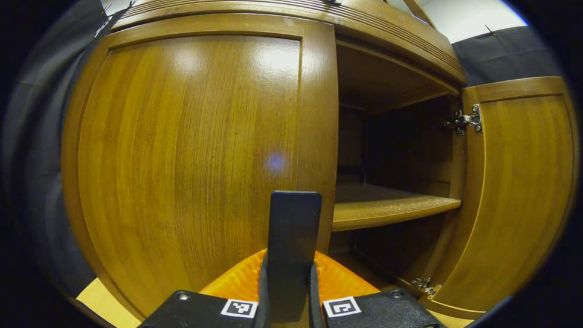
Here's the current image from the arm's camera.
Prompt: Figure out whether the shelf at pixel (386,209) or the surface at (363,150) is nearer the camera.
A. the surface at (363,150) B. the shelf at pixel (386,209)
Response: B

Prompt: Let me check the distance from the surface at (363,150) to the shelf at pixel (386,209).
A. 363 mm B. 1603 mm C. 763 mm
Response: A

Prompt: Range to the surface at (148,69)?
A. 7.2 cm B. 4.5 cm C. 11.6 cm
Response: C

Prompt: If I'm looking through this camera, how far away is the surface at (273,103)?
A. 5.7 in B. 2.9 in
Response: A

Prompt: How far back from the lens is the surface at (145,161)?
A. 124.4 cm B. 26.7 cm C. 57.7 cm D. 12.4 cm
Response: D

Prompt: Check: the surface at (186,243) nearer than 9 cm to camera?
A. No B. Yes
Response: A

